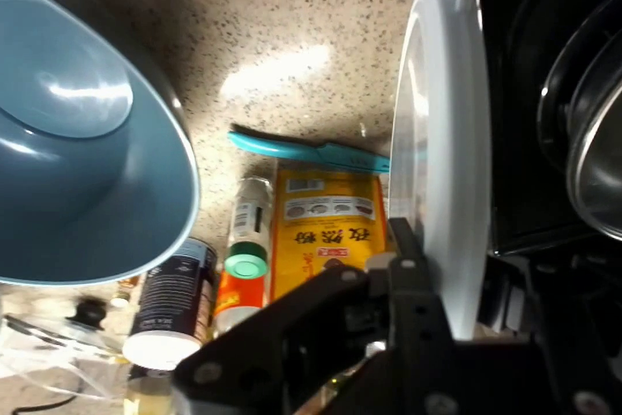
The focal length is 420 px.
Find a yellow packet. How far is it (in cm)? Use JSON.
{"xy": [330, 213], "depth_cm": 43.4}
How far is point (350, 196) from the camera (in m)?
0.451
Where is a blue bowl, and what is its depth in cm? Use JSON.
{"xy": [84, 175], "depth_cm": 43.4}
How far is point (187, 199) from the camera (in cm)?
34.5
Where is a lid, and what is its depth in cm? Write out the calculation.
Location: (245, 263)
Opposite edges: (225, 260), (267, 260)
Size in pixels = 267 - 225 = 42 px
Actual size ~ 4.0 cm
Depth = focal length * actual size / size in pixels = 420 * 4.0 / 42 = 40.0 cm
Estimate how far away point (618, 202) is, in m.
0.390
